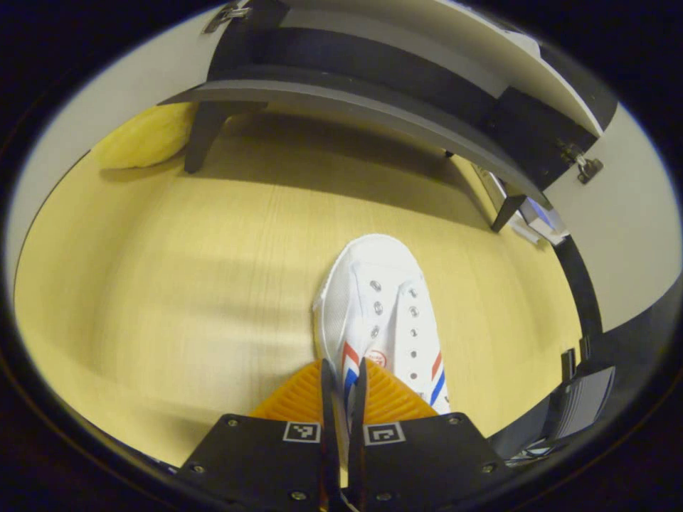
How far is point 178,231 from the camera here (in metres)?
0.17

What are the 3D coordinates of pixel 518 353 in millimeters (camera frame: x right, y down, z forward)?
(239, 149, 210)

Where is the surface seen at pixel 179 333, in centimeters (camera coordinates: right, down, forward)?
(-11.6, 6.3, 12.4)

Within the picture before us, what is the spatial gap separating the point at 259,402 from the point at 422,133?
0.26 m

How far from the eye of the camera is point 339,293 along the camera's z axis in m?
0.15

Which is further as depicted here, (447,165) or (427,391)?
(447,165)

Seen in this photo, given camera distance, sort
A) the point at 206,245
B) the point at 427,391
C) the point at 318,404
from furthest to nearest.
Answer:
the point at 206,245 → the point at 427,391 → the point at 318,404

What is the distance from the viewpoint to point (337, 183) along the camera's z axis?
253 mm

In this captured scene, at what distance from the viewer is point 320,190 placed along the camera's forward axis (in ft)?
0.78

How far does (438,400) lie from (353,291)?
111 millimetres

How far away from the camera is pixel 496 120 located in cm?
29.5

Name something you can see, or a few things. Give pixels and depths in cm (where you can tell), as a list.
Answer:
- shoe cabinet (386, 92)
- wooden table (174, 284): 14.3 cm
- white shoe (379, 313): 15.1 cm

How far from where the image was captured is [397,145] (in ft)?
1.19

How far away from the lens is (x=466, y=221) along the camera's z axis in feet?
1.00

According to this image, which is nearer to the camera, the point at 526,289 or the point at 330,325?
the point at 330,325

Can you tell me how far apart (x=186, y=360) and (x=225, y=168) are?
22.2 centimetres

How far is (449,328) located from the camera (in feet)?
0.64

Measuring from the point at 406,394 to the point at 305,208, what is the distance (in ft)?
0.64
